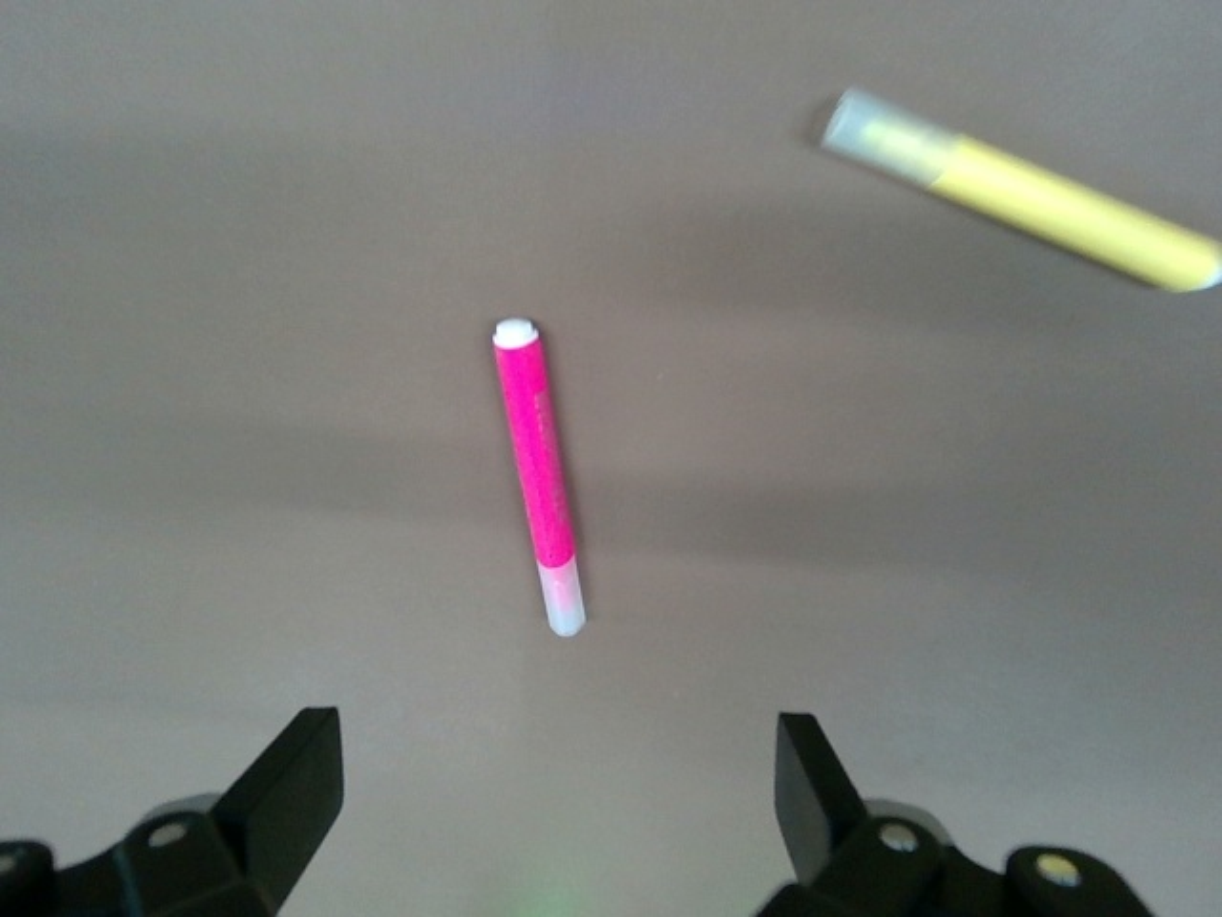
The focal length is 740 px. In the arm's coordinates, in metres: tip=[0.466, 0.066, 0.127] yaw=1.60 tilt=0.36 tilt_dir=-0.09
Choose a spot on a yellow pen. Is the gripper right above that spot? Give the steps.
Yellow pen: at (1024, 186)
Where the gripper would land: (597, 466)
Offset right in the picture ≈ 0.129 m
Offset up in the picture ≈ 0.099 m
Picture right, in the arm's axes = (cos(yaw), sin(yaw)) = (cos(1.60), sin(1.60)) = (-0.029, 1.000)
Picture up, in the arm's axes = (-sin(yaw), cos(yaw)) = (-1.000, -0.029)
Move = offset right × picture right + offset up × picture up = 0.129 × (-0.029, 1.000) + 0.099 × (-1.000, -0.029) = (-0.103, 0.126) m
Target = tip + move = (0.466, 0.066) + (-0.103, 0.126) = (0.363, 0.192) m
Length of the move = √((-0.103)² + 0.126²) = 0.163 m
Lined up (within 0.02 m)? 0.163 ≥ 0.02, so no
